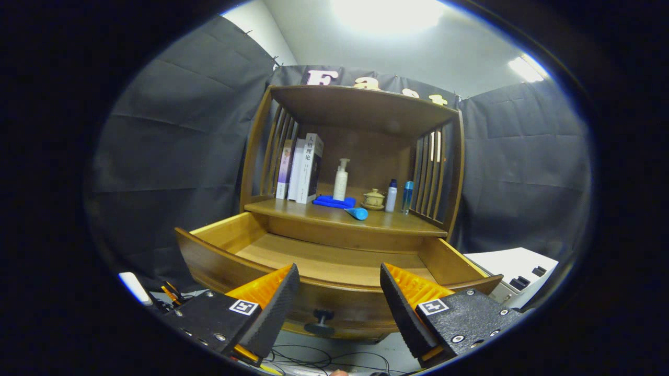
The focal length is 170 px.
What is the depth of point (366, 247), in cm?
45.8
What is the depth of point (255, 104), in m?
0.988
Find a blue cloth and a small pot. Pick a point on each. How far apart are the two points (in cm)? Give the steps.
Blue cloth: pixel (324, 200), depth ≈ 57.2 cm
Small pot: pixel (375, 197), depth ≈ 58.1 cm
Offset across the image ≈ 17.3 cm
Depth offset = 58.1 - 57.2 = 0.9 cm
Distance = √(offset across the image² + depth offset²) = √(17.3² + 0.9²) = 17.3 cm
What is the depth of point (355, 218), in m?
0.430
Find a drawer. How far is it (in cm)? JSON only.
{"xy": [233, 249], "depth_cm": 31.7}
